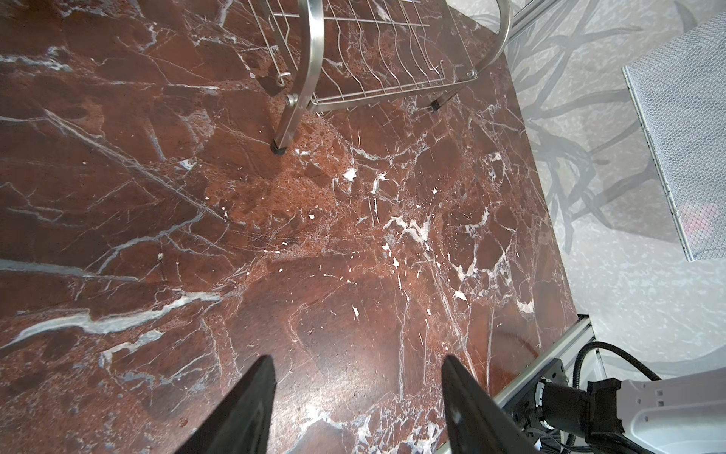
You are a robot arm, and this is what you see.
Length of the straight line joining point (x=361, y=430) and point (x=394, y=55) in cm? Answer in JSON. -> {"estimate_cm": 49.7}
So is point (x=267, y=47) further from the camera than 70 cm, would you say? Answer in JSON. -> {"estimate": false}
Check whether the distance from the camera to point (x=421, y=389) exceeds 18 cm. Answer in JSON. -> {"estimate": true}
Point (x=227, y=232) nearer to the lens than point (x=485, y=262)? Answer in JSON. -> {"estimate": true}
